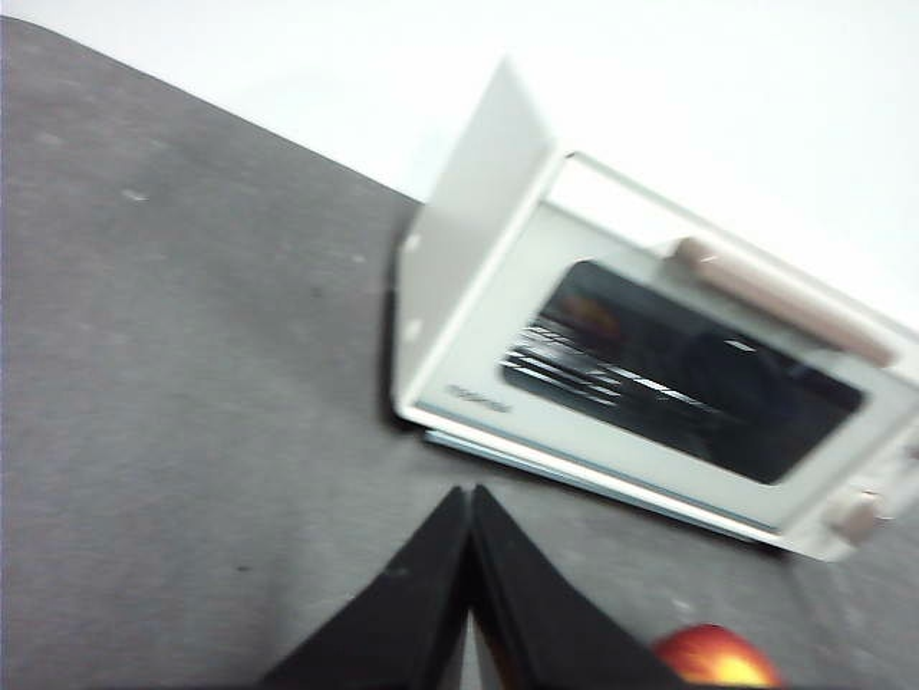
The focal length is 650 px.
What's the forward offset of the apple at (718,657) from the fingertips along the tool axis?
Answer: 13 cm in the pointing direction.
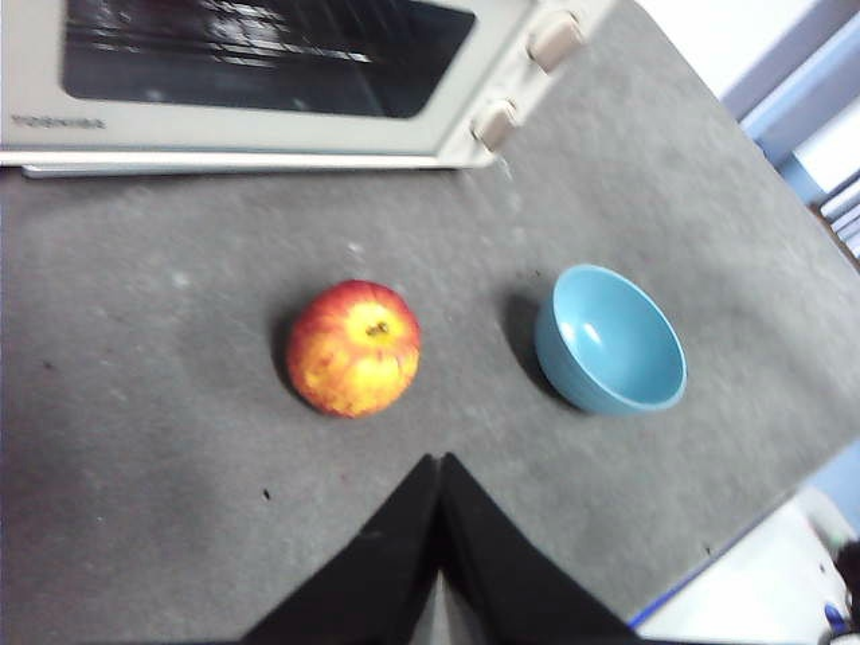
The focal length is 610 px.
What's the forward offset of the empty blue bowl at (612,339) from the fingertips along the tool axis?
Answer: 36 cm in the pointing direction.
